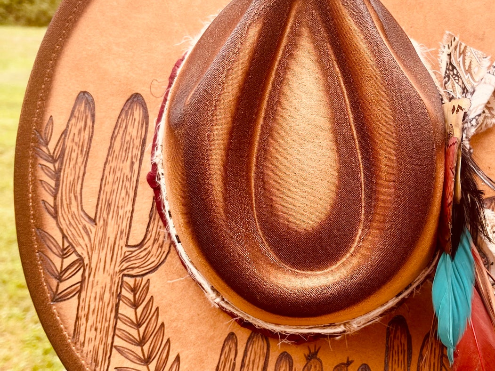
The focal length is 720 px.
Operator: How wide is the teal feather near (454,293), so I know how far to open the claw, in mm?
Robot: Around 21 mm.
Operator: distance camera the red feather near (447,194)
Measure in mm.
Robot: Around 372 mm.
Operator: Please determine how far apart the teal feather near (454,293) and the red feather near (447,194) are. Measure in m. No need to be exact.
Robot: Around 0.05 m.
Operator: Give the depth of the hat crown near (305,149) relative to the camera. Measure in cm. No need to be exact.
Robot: Around 37 cm.
